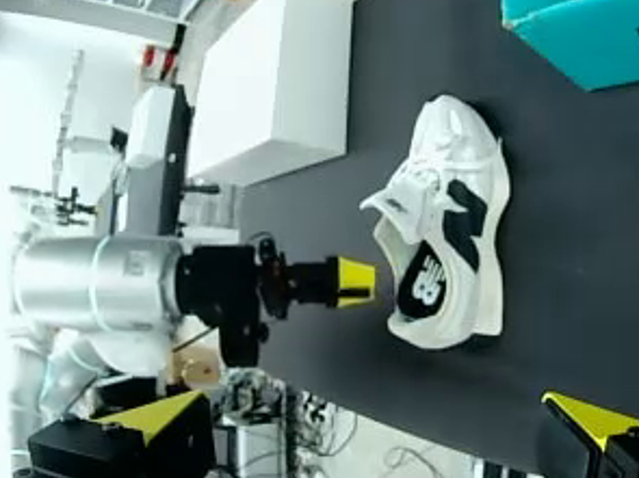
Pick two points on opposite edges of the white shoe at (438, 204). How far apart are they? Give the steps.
Physical size ≈ 25.8 cm
Endpoints: (419, 114), (467, 336)
Apparent size = √((467 − 419)² + (336 − 114)²) = 227 px
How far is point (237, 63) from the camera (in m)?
0.776
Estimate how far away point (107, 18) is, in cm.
401.5
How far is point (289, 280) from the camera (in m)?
0.430
